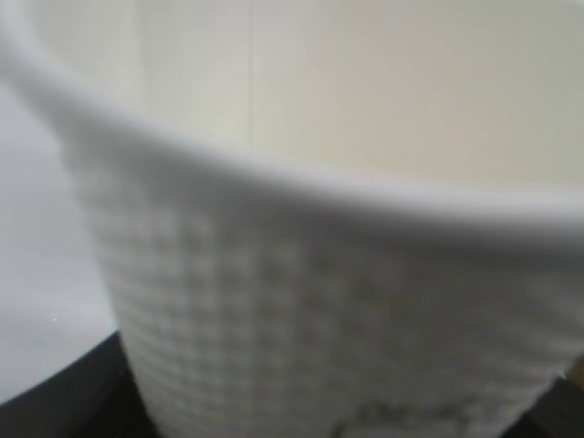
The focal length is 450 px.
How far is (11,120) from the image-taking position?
36.9cm

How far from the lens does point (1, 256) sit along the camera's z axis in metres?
0.244

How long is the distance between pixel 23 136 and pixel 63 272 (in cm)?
16.5

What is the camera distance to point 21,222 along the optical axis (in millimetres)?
271

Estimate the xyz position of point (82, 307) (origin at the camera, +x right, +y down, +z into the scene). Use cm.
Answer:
(-10.6, 5.3, 22.9)

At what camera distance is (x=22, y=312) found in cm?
21.9

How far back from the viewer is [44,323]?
21.7cm

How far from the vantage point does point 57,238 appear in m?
0.266

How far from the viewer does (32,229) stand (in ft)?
0.880

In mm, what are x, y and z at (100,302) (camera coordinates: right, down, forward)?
(-99, 51, 235)

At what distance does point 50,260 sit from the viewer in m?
0.250

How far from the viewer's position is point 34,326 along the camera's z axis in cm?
21.4

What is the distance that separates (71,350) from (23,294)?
0.044 m

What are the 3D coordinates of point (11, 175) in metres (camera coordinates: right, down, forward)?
(-0.191, -0.019, 0.308)
